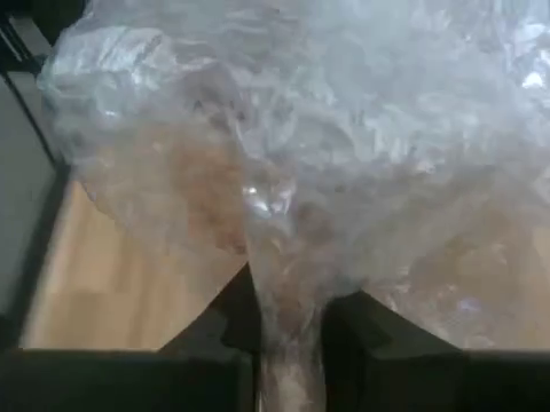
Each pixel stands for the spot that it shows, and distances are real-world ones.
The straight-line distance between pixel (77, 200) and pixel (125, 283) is 8 cm.
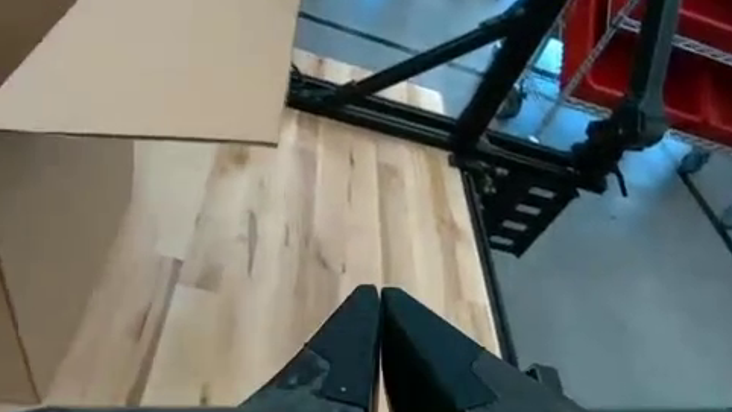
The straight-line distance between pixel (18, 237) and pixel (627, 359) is 196 cm.
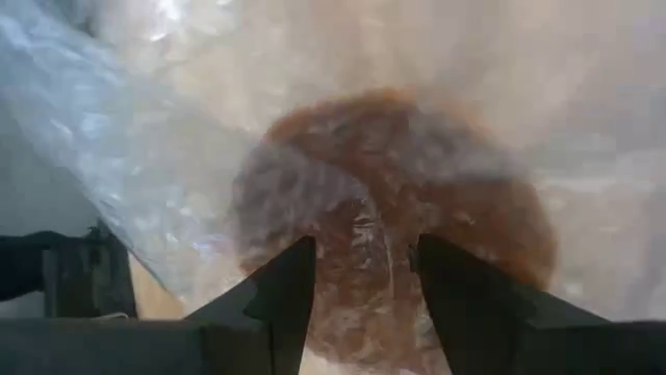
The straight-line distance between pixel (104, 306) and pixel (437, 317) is 20 cm.
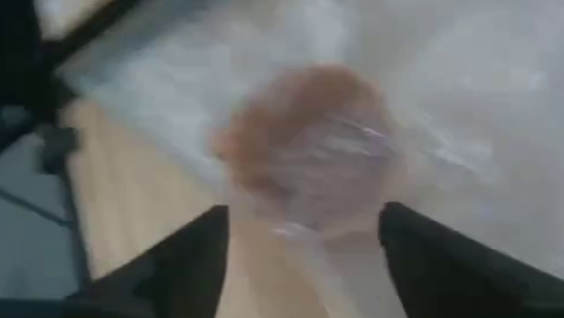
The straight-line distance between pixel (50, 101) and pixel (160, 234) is 21 cm.
